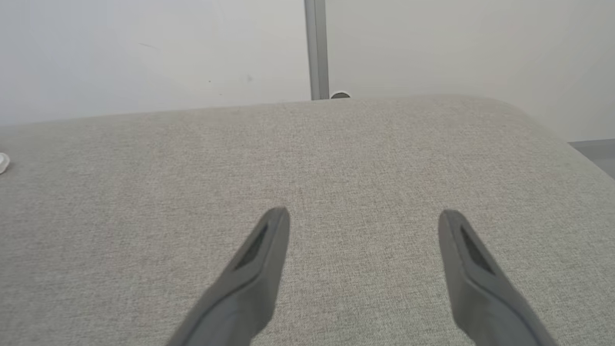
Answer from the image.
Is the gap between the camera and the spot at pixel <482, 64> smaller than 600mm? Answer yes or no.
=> No
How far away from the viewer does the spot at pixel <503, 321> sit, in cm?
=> It's roughly 6.7cm from the lens.
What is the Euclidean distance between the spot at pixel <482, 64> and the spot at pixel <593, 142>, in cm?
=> About 42.8cm, straight-line.
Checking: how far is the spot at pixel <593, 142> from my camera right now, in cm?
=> It's about 87.3cm away.
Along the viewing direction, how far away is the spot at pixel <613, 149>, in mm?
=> Close to 1005mm.
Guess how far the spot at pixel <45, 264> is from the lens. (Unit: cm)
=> It's roughly 23.9cm from the lens.
